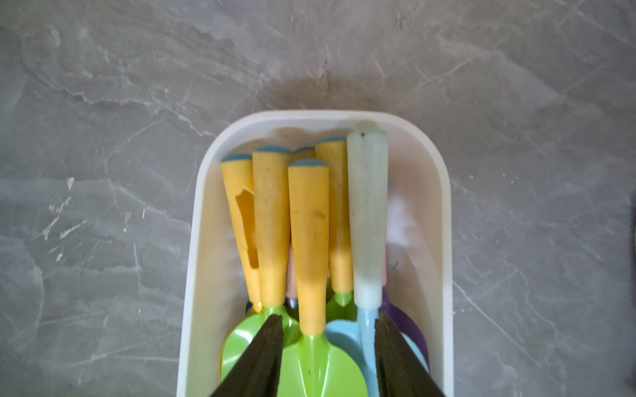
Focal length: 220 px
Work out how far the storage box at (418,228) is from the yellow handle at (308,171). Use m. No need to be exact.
0.09 metres.
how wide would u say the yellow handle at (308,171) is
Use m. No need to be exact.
0.02 metres.
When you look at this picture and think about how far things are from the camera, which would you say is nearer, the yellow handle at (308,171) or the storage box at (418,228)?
The yellow handle.
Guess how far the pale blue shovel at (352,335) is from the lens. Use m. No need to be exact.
0.15 metres.
